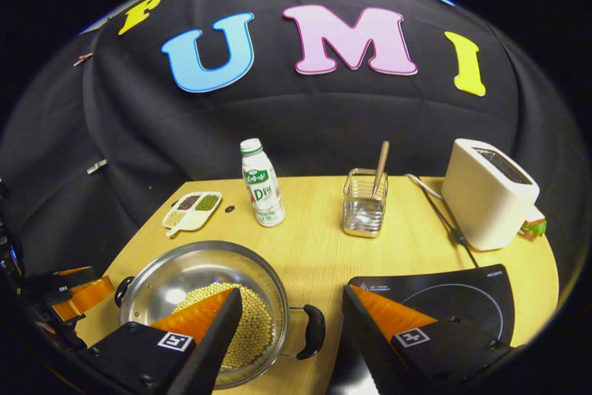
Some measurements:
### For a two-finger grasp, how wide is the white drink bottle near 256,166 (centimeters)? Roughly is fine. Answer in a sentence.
For the white drink bottle near 256,166, the width is 6 centimeters.

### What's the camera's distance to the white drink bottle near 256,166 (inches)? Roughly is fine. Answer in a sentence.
The depth of the white drink bottle near 256,166 is 14 inches.

